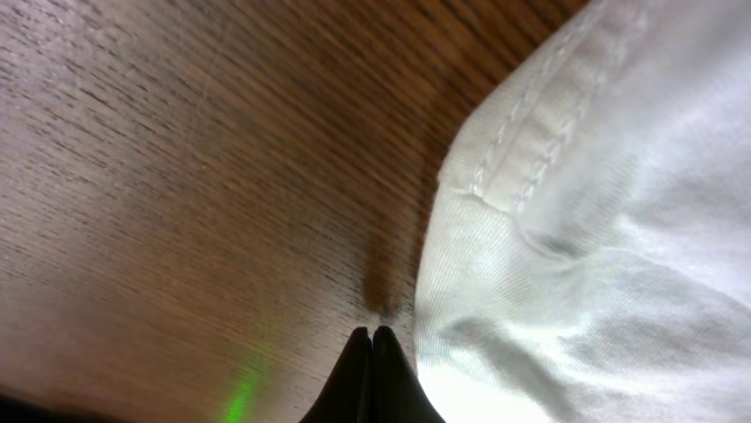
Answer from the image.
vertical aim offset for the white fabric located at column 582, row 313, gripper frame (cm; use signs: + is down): -1.5
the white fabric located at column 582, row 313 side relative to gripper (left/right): right
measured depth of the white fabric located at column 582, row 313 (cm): 8.4
